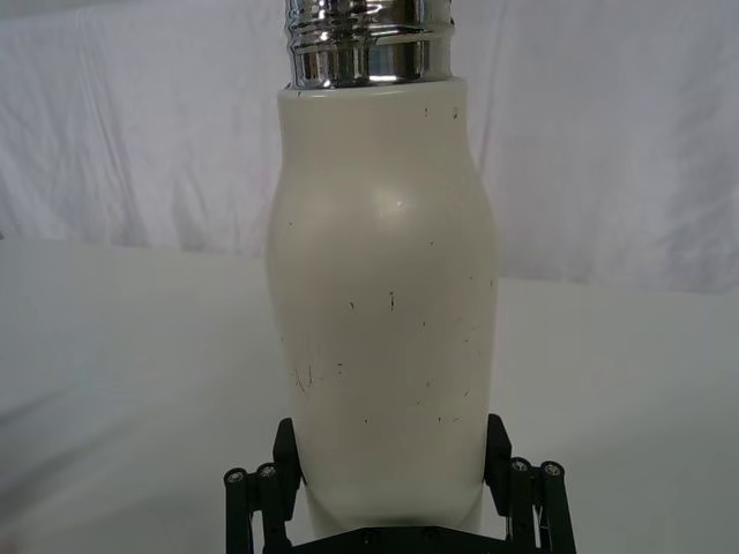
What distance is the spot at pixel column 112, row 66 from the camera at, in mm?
That's 583 mm.
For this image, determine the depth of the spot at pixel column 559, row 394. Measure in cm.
Estimated at 31.1 cm.
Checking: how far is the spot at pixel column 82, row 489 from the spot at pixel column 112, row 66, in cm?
54.1 cm
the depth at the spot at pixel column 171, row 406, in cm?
I'd say 32.7 cm.
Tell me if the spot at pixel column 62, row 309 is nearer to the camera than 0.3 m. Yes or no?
No
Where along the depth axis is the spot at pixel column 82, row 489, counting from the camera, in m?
The depth is 0.262 m.
